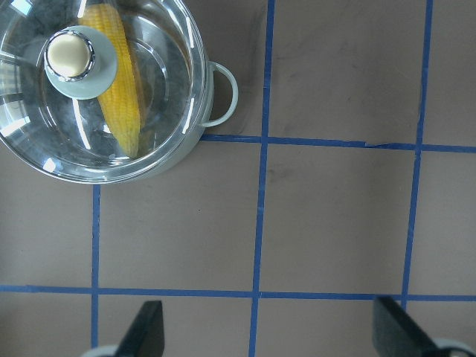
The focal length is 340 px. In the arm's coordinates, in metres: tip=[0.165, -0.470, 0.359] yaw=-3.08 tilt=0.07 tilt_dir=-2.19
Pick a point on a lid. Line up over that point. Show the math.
Lid: at (74, 56)
Spot straight below the gripper: (238, 207)
Offset right in the picture ≈ -0.148 m
Offset up in the picture ≈ 0.163 m
Picture right, in the arm's axes = (cos(yaw), sin(yaw)) = (cos(-3.08), sin(-3.08)) = (-0.998, -0.062)
Picture up, in the arm's axes = (-sin(yaw), cos(yaw)) = (0.062, -0.998)
Move = offset right × picture right + offset up × picture up = -0.148 × (-0.998, -0.062) + 0.163 × (0.062, -0.998) = (0.158, -0.153) m
Goal = tip + move = (0.165, -0.470) + (0.158, -0.153) = (0.323, -0.623) m
Distance to move = √(0.158² + (-0.153)²) = 0.220 m
Already lined up (within 0.02 m)? 0.220 ≥ 0.02, so no
